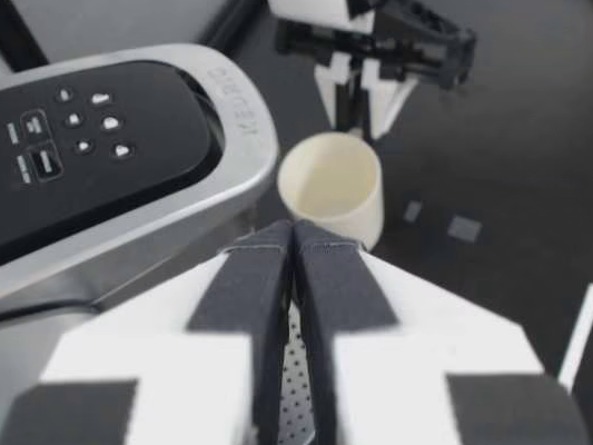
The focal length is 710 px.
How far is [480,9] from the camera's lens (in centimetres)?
66.9

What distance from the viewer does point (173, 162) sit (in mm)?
276

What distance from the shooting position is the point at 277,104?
0.66 meters

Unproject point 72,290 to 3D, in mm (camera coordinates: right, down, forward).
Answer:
(-84, 26, 267)

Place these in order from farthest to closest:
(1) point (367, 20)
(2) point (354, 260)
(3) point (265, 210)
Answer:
1. (3) point (265, 210)
2. (1) point (367, 20)
3. (2) point (354, 260)

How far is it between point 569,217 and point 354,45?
223mm

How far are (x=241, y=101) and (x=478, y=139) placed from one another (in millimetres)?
350

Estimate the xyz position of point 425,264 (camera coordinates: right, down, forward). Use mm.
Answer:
(101, 33, 556)

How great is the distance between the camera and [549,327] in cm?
51.7

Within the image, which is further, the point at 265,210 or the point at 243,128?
the point at 265,210

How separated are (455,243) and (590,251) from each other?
10.0 cm

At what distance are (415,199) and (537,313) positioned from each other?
0.13 meters

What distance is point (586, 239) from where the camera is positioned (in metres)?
0.55

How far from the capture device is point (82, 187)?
0.27m

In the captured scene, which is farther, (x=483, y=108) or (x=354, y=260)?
(x=483, y=108)

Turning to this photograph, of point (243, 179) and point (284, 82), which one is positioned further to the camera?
point (284, 82)

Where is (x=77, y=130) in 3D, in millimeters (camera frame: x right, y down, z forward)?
(-88, -37, 285)

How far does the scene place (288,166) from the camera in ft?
1.70

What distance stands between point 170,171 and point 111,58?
74mm

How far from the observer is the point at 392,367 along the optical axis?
6.3 centimetres

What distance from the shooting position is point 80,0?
0.52 meters

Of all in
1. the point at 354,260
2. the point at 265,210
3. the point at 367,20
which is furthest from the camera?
the point at 265,210
